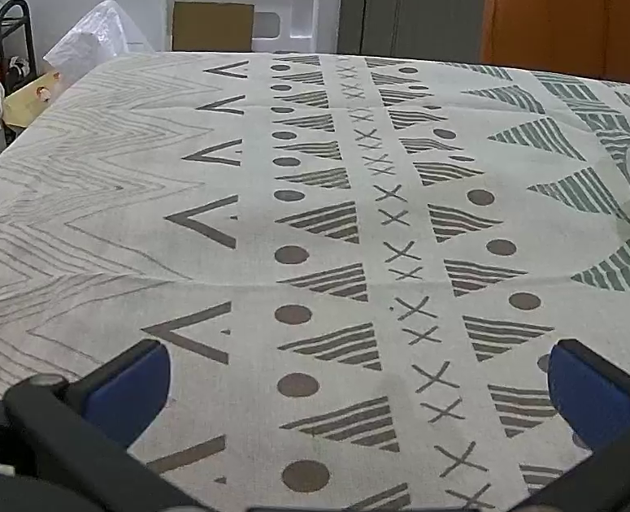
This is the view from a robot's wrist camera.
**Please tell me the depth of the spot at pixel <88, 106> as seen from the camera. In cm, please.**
Somewhere near 48cm.

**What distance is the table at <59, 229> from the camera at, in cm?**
I'd say 34cm.

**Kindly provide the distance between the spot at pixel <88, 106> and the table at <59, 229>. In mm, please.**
It comes to 182mm.

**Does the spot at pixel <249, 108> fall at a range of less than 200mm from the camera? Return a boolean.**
false

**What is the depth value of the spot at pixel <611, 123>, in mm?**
500mm.

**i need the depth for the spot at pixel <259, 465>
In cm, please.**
Looks like 23cm.

